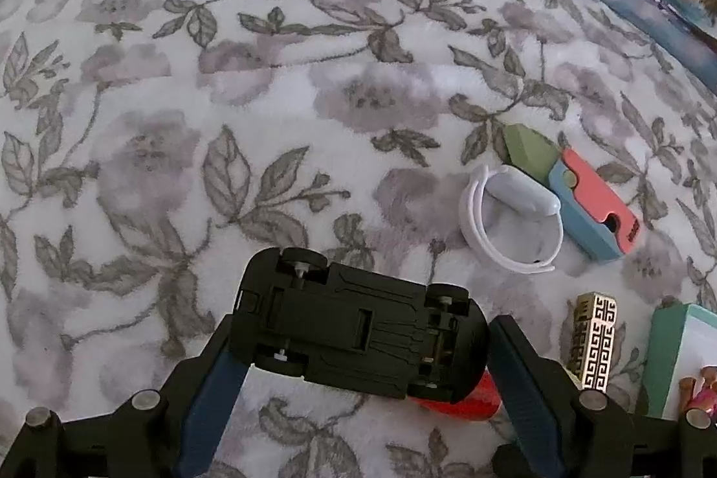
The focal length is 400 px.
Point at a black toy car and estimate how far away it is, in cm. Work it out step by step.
Position in the image: (354, 333)
Edge pixels: (347, 390), (374, 272)
Apparent size = √((374 − 347)² + (390 − 272)²) = 121 px
Actual size ≈ 3.3 cm
Distance = focal length × actual size / apparent size = 400 × 3.3 / 121 = 10.9 cm
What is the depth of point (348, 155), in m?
0.206
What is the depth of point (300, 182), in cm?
19.7
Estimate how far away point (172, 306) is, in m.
0.167
